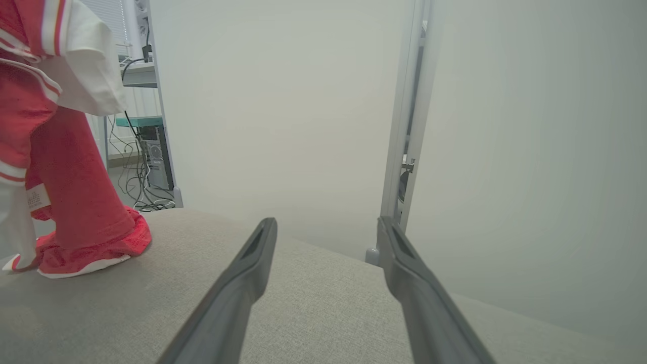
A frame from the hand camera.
Out of the point at 209,193 and the point at 379,170, closest to the camera is the point at 379,170.
The estimated depth of the point at 158,189 from the camera is 1.604m.
The point at 495,98 sits 0.470m from the camera.
Between the point at 375,300 and the point at 385,147, the one lying at greater depth is the point at 385,147.
Looking through the camera, the point at 559,265 is about 0.482m away.
From the point at 158,189 to the point at 379,170 it is 1.556m.
The point at 495,98 lies at a distance from the point at 209,193 of about 0.974m.
